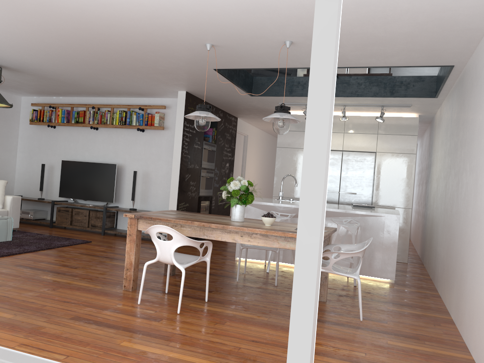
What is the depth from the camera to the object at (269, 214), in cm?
395.5
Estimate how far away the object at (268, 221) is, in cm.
395.5
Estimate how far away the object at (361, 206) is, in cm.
604.3
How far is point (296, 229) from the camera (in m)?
3.796
